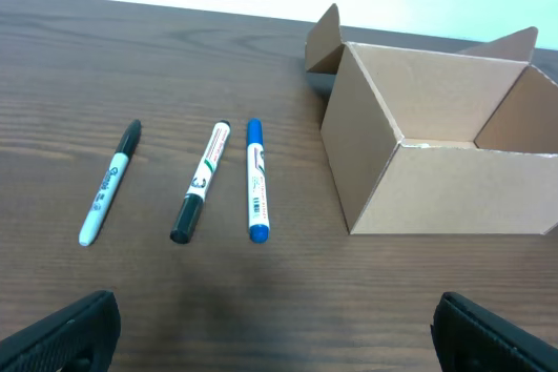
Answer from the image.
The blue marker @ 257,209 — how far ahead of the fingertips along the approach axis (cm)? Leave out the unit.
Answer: 16.1
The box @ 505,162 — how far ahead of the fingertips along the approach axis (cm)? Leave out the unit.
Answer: 13.7
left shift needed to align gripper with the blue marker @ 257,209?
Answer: yes
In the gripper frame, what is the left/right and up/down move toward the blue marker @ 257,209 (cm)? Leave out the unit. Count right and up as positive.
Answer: [-1.1, -5.8]
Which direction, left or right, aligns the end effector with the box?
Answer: right
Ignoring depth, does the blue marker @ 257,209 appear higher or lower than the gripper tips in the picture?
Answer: higher
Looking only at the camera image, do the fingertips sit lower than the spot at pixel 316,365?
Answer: no
